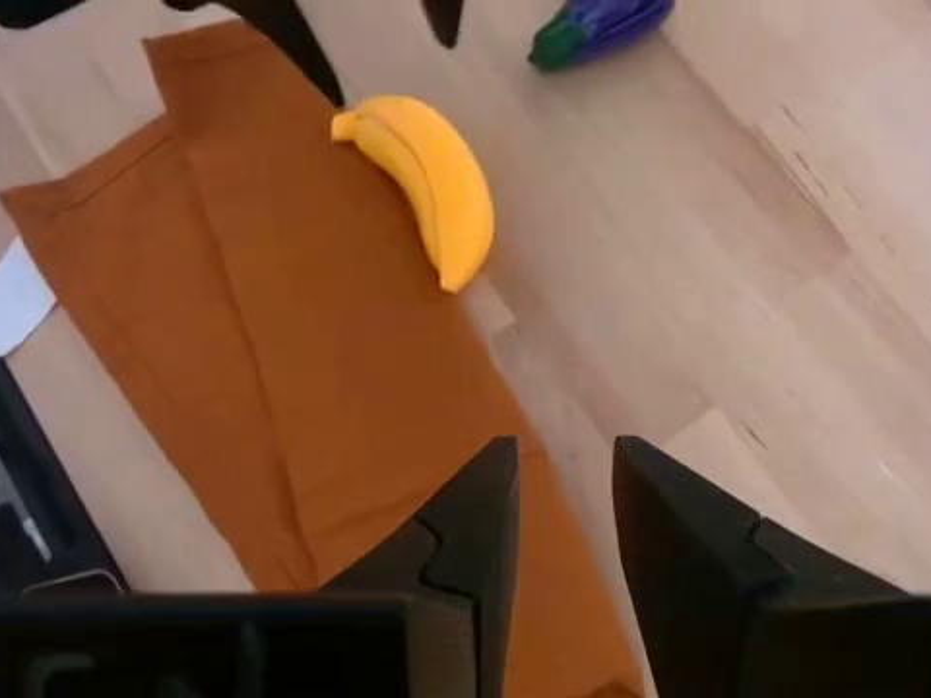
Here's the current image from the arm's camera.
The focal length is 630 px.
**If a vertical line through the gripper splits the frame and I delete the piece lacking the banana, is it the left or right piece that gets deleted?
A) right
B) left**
A

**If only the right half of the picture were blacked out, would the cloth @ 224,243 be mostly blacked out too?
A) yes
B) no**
B

